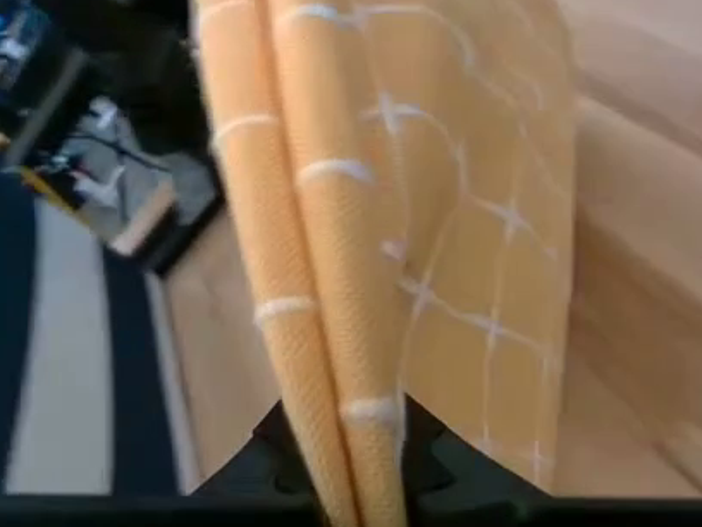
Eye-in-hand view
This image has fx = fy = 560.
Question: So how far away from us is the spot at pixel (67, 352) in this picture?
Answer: approximately 0.381 m

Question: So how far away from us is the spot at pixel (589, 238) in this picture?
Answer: approximately 0.311 m

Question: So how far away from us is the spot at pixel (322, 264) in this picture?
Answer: approximately 0.075 m

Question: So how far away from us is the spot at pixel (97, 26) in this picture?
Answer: approximately 0.442 m

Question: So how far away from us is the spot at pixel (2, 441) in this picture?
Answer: approximately 0.287 m

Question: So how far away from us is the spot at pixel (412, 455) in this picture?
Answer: approximately 0.067 m

